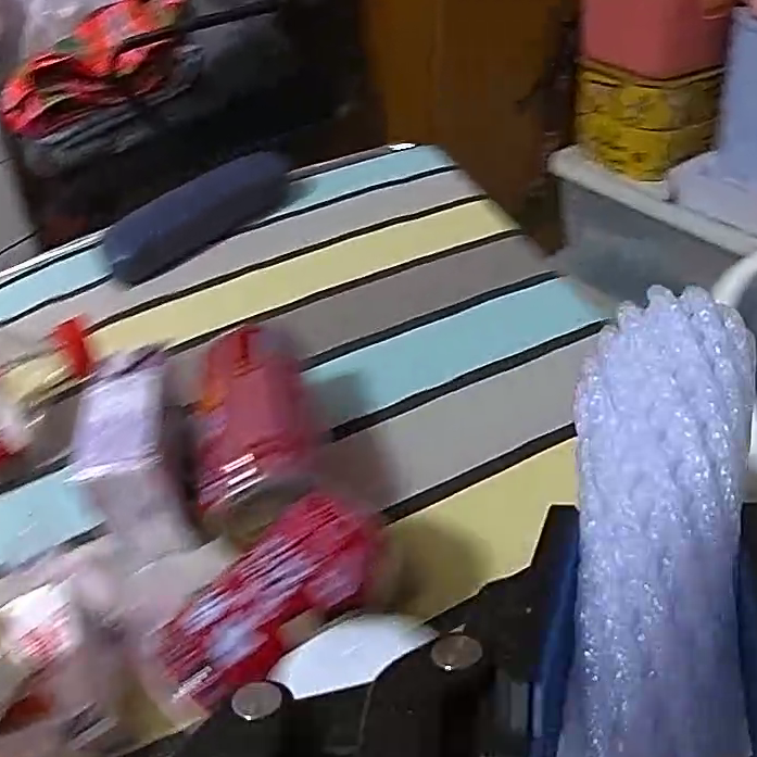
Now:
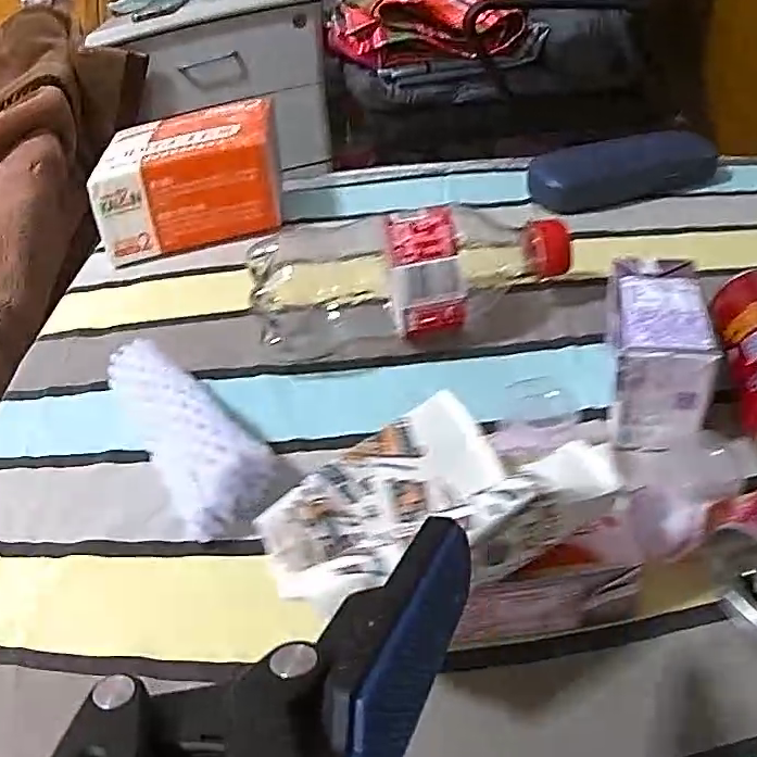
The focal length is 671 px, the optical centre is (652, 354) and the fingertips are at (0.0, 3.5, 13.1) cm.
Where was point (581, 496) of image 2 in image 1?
out of view
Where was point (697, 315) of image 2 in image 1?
[149, 413]
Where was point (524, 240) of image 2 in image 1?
[54, 346]
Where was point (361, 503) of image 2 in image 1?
out of view
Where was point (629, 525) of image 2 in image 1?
[78, 666]
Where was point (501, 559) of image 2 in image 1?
out of view
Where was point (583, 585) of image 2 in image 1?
[57, 732]
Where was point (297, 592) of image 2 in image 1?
out of view
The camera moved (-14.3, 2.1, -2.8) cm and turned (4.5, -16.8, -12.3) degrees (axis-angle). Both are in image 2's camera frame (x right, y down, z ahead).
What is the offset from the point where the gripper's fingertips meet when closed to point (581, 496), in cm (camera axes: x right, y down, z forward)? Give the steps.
In image 1: out of view, so can't triangulate
Estimated depth ≈ 15.7 cm
Right of the camera = (x - centre x) · depth / focal length = (581 - 652) · 15.7 / 671 = -1.7 cm
Down from the camera = (y - centre y) · depth / focal length = (496 - 354) · 15.7 / 671 = 3.3 cm
Offset = (right, down, depth) - fingertips = (-1.7, 3.3, 15.7) - (0.0, 3.5, 13.1) = (-1.7, -0.2, 2.6) cm
If I closed now, would that point be between the fingertips? no
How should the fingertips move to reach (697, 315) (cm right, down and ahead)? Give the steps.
In image 1: (149, 413)
Lens distortion: too large to triangulate
Estimated depth ≈ 26.3 cm
Right of the camera = (x - centre x) · depth / focal length = (697 - 652) · 26.3 / 671 = 1.8 cm
Down from the camera = (y - centre y) · depth / focal length = (315 - 354) · 26.3 / 671 = -1.5 cm
Offset = (right, down, depth) - fingertips = (1.8, -1.5, 26.3) - (0.0, 3.5, 13.1) = (1.8, -5.0, 13.2) cm
If I closed now, would that point be between the fingertips? no
